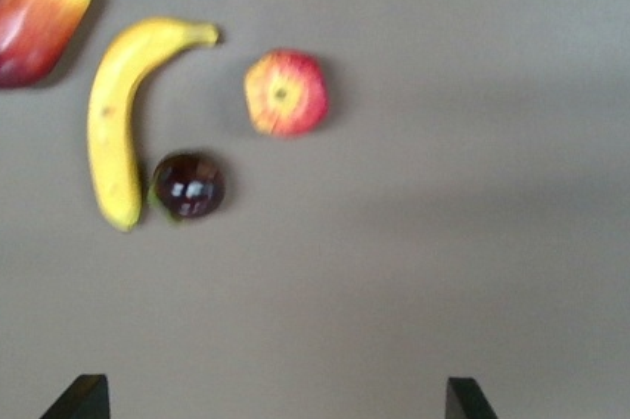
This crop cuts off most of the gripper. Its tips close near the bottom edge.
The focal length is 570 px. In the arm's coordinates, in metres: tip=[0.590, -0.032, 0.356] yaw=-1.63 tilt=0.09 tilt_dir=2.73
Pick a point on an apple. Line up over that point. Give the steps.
Apple: at (286, 92)
Going straight down, the gripper lands at: (314, 190)
Gap right in the image: about -0.018 m
Gap up in the image: about 0.088 m
Image right, in the arm's axes = (cos(yaw), sin(yaw)) = (cos(-1.63), sin(-1.63)) = (-0.059, -0.998)
Image up, in the arm's axes = (-sin(yaw), cos(yaw)) = (0.998, -0.059)
Move = gap right * image right + gap up * image up = -0.018 * (-0.059, -0.998) + 0.088 * (0.998, -0.059) = (0.089, 0.013) m
Target = tip + move = (0.590, -0.032) + (0.089, 0.013) = (0.679, -0.019) m
Length of the move = sqrt(0.089^2 + 0.013^2) = 0.090 m
Lined up before the move (within 0.02 m)? 0.090 >= 0.02, so no
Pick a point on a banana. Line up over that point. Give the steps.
Banana: at (121, 112)
Going straight down, the gripper lands at: (314, 190)
Gap right in the image: about -0.158 m
Gap up in the image: about 0.074 m
Image right, in the arm's axes = (cos(yaw), sin(yaw)) = (cos(-1.63), sin(-1.63)) = (-0.059, -0.998)
Image up, in the arm's axes = (-sin(yaw), cos(yaw)) = (0.998, -0.059)
Move = gap right * image right + gap up * image up = -0.158 * (-0.059, -0.998) + 0.074 * (0.998, -0.059) = (0.083, 0.153) m
Target = tip + move = (0.590, -0.032) + (0.083, 0.153) = (0.673, 0.121) m
Length of the move = sqrt(0.083^2 + 0.153^2) = 0.174 m
Lined up before the move (within 0.02 m)? 0.174 >= 0.02, so no
